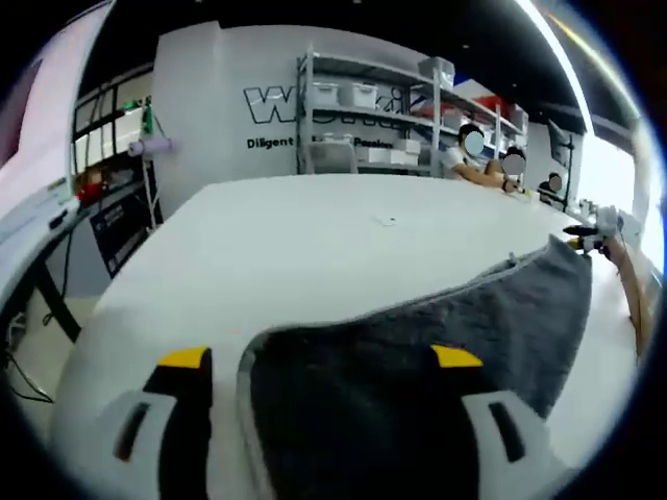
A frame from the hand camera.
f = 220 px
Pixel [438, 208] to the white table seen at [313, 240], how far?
Approx. 14.3 in

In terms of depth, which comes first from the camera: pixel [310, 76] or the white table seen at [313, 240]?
The white table seen at [313, 240]

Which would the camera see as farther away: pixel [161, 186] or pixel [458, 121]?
Pixel [458, 121]

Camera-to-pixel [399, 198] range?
Approx. 22.8 in

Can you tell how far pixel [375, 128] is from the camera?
Approx. 97.5 in

